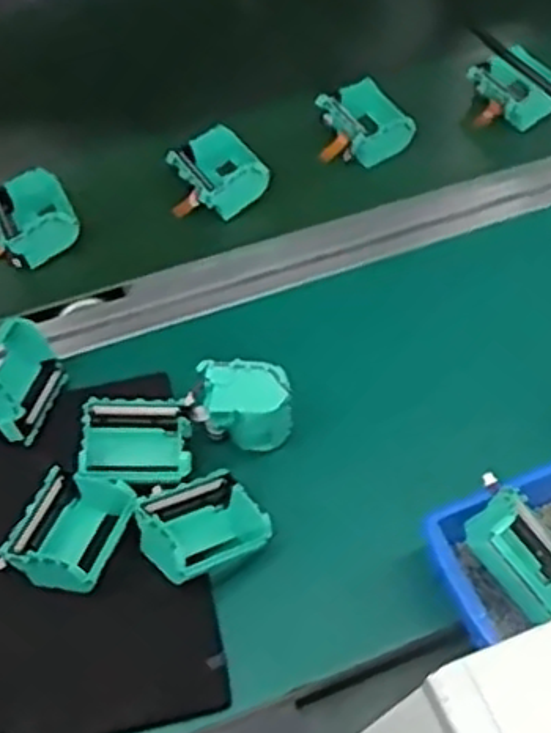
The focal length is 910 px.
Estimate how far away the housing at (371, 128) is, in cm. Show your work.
Edge pixels: (324, 123), (415, 123)
Physical span ~ 8.1 cm
Apparent span = 415 - 324 = 91 px
Depth = focal length * physical span / apparent span = 910 * 8.1 / 91 = 81.0 cm
